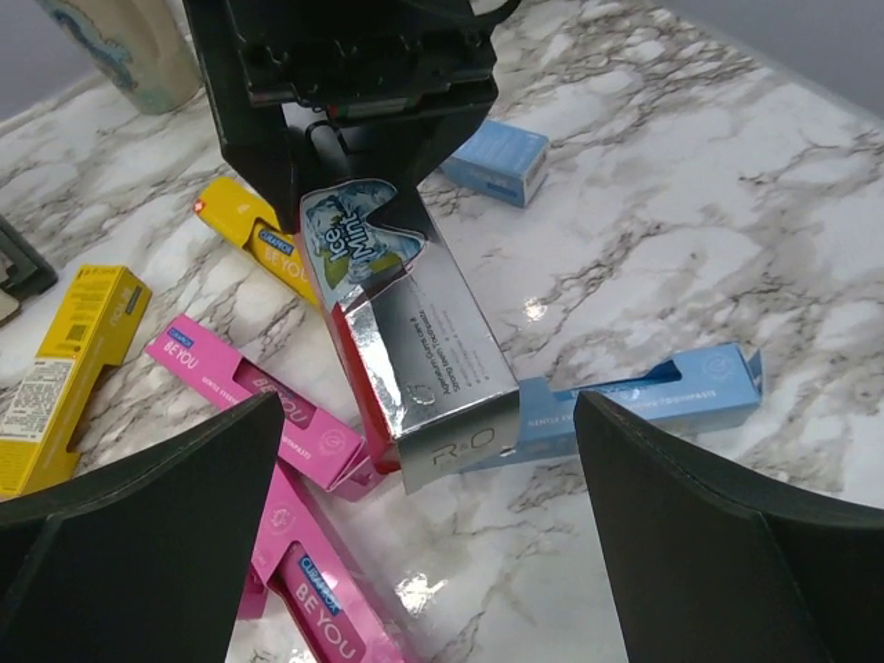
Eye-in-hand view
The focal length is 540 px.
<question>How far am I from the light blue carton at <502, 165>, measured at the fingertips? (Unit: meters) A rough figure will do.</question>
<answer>0.24 m</answer>
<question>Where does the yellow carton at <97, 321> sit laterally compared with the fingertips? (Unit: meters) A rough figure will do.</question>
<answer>Left 0.22 m</answer>
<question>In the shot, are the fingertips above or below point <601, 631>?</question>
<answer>Above</answer>
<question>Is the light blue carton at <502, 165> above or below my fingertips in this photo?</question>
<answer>Above</answer>
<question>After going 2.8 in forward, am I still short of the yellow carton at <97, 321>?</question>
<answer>Yep</answer>
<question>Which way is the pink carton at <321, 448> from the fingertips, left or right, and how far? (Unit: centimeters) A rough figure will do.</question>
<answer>Left 6 cm</answer>
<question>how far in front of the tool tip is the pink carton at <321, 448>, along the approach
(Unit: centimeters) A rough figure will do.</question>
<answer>5 cm</answer>
